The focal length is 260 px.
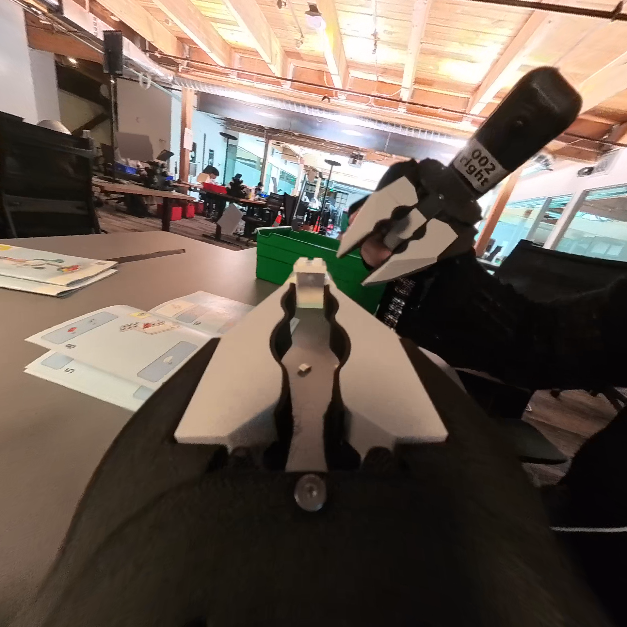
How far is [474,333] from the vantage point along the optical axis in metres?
0.346

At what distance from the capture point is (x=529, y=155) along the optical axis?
19.3cm

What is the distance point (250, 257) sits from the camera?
29.14 inches

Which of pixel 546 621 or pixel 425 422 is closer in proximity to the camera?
pixel 546 621

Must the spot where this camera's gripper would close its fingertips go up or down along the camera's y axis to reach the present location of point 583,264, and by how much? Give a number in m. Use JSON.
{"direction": "up", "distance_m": 0.122}

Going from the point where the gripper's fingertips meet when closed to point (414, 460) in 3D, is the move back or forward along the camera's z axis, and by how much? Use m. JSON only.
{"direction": "back", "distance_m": 0.093}

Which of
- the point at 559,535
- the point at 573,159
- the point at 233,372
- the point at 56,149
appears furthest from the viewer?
the point at 573,159

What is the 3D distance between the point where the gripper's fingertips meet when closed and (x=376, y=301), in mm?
375

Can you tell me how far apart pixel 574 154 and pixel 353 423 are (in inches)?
287.86

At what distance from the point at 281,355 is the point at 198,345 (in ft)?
0.583

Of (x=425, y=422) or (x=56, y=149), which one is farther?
(x=56, y=149)

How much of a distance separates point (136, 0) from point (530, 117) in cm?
732.7

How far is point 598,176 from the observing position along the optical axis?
467.0 cm

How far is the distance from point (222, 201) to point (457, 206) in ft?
16.629

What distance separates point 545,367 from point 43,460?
48.9 centimetres

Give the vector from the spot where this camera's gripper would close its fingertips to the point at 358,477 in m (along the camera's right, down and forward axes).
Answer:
(0.009, 0.048, -0.100)

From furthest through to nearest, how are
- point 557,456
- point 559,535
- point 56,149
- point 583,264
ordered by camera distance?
1. point 56,149
2. point 583,264
3. point 557,456
4. point 559,535

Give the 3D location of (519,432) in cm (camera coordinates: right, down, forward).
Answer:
(38.8, 22.3, 49.5)

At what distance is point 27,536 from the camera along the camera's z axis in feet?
0.407

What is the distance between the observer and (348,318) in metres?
0.105

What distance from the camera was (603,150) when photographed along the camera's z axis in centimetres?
467.2

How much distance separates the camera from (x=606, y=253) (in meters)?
4.246

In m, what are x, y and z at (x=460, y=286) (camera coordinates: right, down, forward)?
(0.182, -0.033, 0.325)

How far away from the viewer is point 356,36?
13.293 feet

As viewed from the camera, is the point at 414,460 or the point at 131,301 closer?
the point at 414,460

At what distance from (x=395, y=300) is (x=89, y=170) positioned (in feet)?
7.336

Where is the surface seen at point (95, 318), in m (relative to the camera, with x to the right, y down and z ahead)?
(-0.202, 0.004, 0.244)
